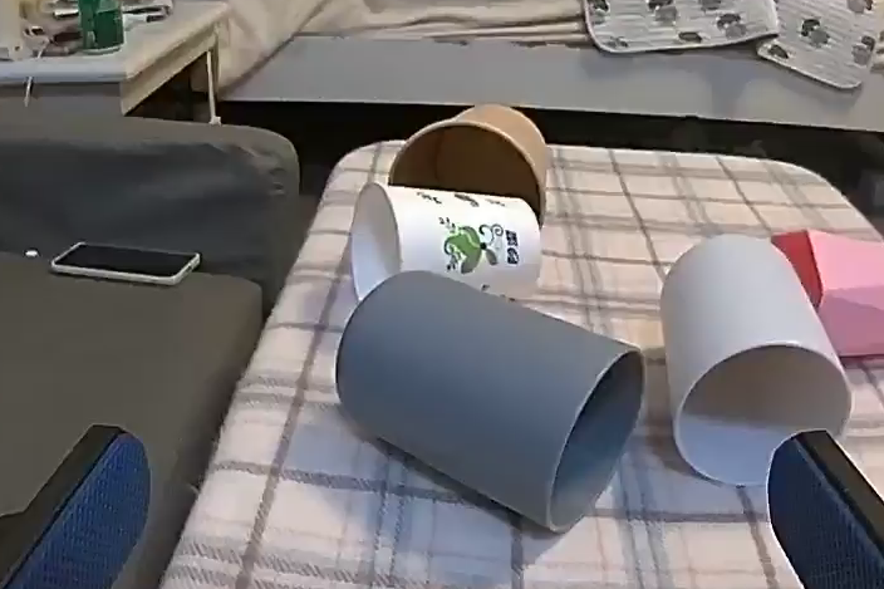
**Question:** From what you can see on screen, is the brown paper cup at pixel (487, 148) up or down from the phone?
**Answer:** Up

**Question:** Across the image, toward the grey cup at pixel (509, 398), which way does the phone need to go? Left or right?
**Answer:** Right

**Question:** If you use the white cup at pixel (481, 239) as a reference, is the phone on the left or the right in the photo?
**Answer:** Left

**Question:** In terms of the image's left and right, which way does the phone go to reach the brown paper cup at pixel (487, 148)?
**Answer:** Right

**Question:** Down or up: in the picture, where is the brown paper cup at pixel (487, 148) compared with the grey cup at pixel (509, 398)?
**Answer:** Up

